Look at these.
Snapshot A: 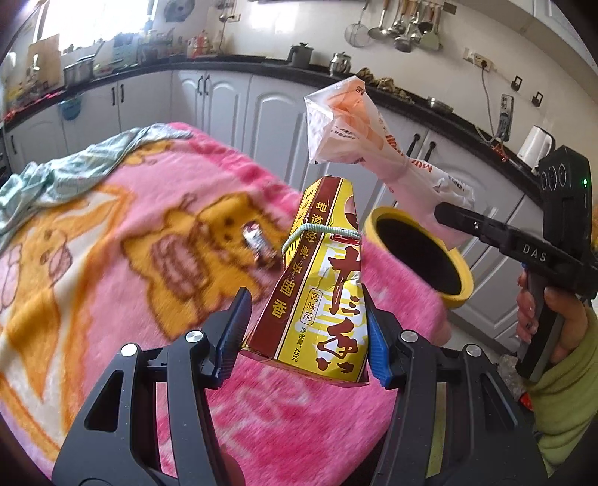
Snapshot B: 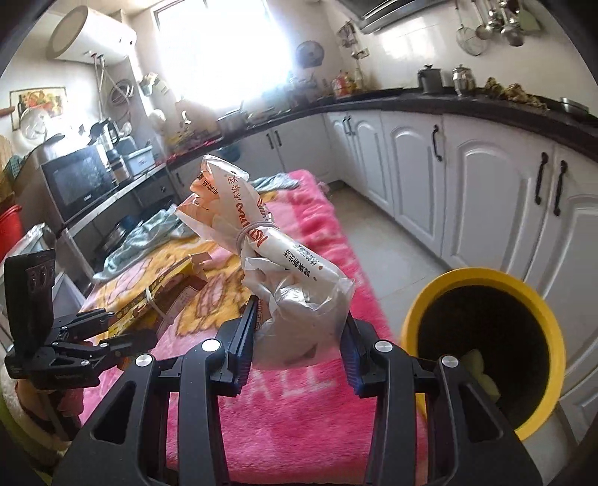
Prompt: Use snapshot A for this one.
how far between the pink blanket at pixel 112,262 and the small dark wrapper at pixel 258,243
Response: 0.192 metres

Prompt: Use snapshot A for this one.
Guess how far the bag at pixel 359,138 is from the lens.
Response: 0.148 metres

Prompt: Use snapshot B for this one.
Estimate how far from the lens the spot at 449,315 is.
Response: 0.299 metres

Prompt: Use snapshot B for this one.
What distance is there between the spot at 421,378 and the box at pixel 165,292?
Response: 0.184 metres

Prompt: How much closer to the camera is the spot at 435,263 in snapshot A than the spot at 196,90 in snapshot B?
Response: 1.168 metres

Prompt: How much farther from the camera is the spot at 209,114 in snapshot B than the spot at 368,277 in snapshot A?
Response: 1.519 metres

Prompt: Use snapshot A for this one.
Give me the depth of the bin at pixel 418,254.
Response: 0.535 metres

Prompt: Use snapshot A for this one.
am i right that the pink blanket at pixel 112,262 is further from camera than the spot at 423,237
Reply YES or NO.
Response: NO

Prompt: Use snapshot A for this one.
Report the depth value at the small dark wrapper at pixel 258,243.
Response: 0.282 metres

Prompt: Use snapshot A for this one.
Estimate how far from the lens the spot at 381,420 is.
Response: 0.153 metres

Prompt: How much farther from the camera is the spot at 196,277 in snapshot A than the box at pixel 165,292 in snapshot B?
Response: 0.068 metres

